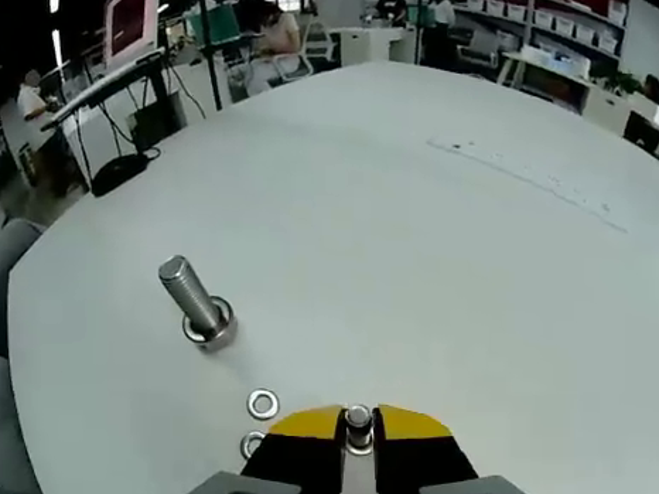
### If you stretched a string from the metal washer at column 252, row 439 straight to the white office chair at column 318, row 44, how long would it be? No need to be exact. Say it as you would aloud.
three hundred eighty-seven centimetres

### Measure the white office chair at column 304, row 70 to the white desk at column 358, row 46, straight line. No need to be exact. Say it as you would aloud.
one hundred twenty centimetres

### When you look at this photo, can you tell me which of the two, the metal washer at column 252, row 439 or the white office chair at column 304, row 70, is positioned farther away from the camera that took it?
the white office chair

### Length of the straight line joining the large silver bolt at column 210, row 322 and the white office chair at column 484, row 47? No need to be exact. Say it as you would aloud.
five hundred forty-two centimetres

